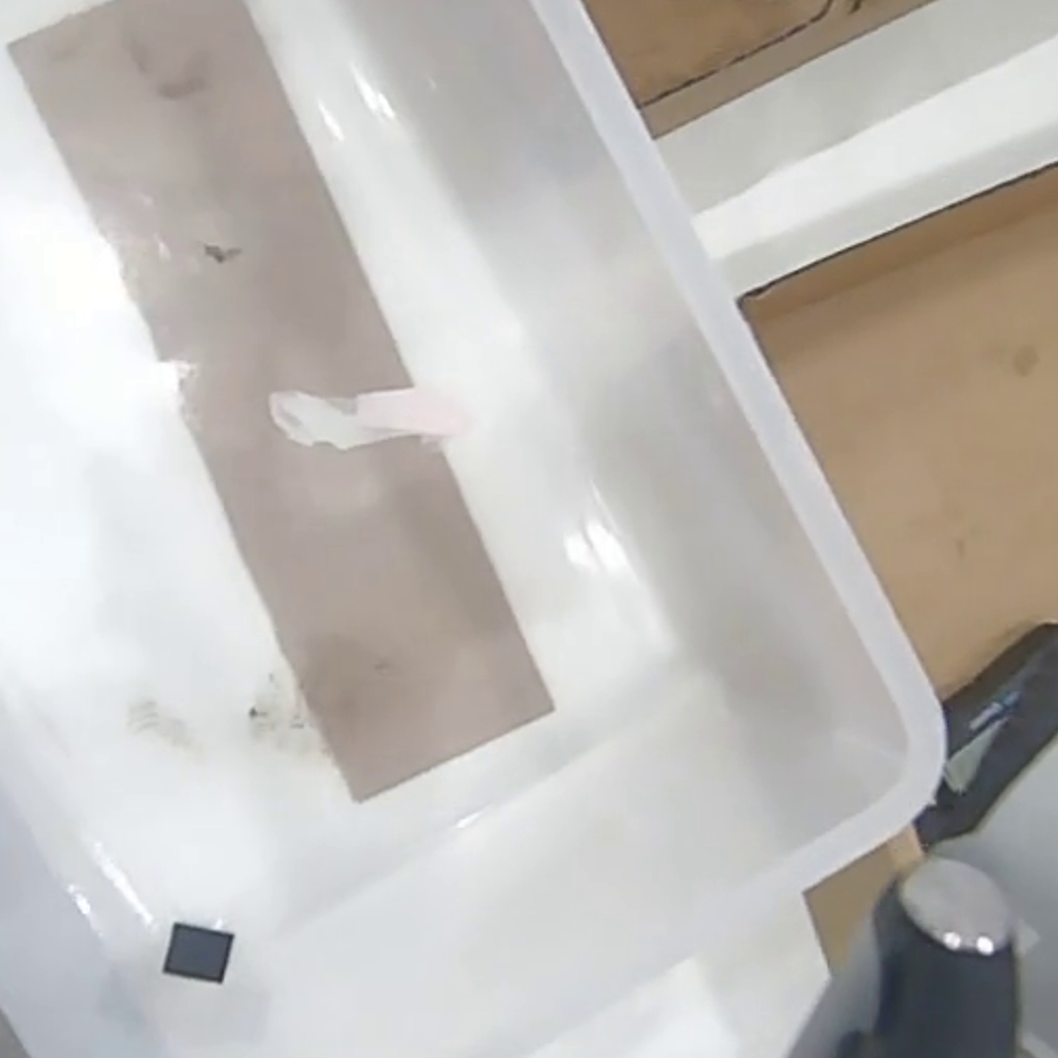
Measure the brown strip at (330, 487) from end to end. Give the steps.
Real size ≈ 21.5 cm
Edges: (117, 1), (450, 759)
Size in pixels = √((450 − 117)² + (759 − 1)²) = 828 px
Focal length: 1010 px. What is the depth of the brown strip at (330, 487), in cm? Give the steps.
Depth = focal length × real size / size in pixels = 1010 × 21.5 / 828 = 26.2 cm
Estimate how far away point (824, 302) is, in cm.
28.1
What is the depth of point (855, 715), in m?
0.208
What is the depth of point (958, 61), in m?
0.278
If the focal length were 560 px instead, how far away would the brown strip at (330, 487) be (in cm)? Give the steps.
Depth = focal length × real size / size in pixels = 560 × 21.5 / 828 = 14.5 cm
